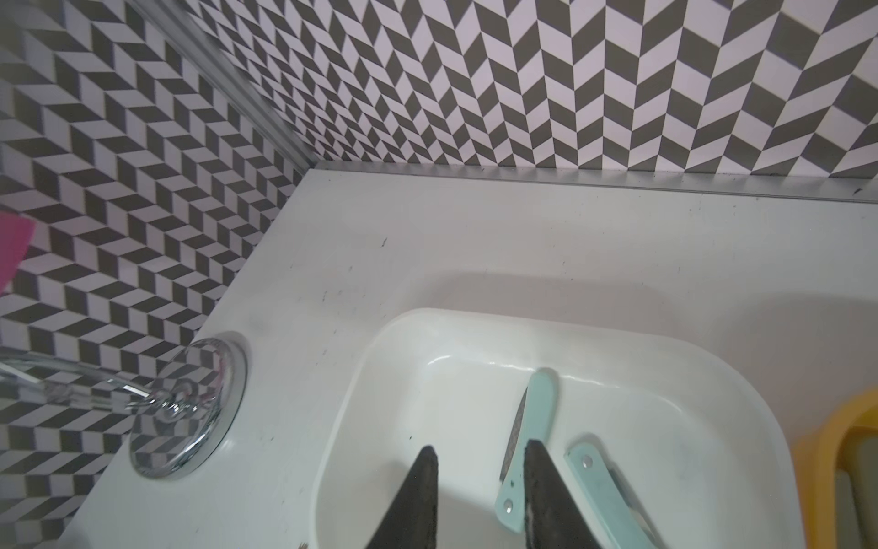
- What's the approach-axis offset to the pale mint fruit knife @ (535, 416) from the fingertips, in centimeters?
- 9.9 cm
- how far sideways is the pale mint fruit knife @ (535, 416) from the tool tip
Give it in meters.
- right 0.059 m
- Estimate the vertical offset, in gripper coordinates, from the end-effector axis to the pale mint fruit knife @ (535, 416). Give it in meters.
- down 0.096 m
